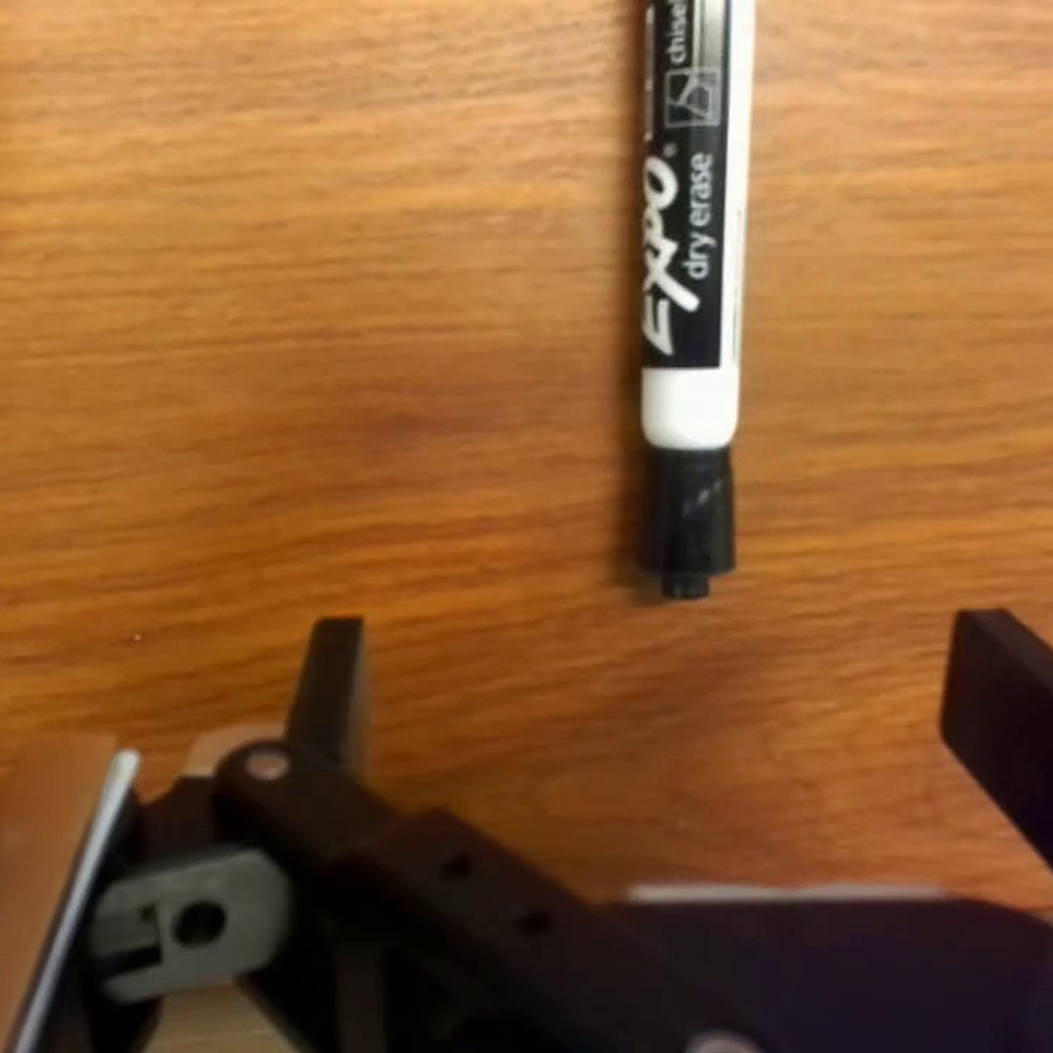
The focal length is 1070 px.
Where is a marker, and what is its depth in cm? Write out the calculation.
Pixel: (705, 360)
Endpoints: (641, 297), (740, 300)
Span in the image = √((740 - 641)² + (300 - 297)²) = 99 px
Physical span ≈ 1.8 cm
Distance = focal length × physical span / span in the image = 1070 × 1.8 / 99 = 19.5 cm
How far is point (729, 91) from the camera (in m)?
0.190
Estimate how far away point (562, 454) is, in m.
0.210
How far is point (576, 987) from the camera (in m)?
0.076
